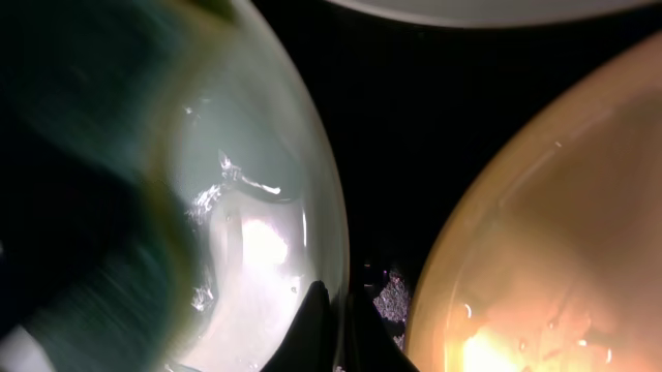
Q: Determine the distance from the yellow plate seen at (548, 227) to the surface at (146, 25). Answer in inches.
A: Roughly 5.2 in
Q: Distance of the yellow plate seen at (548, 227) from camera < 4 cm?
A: Nope
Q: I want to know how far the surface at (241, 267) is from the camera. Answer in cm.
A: Roughly 10.9 cm
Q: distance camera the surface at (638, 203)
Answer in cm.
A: Roughly 8.0 cm
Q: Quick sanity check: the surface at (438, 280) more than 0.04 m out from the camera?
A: Yep
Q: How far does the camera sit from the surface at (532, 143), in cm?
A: Roughly 8.2 cm
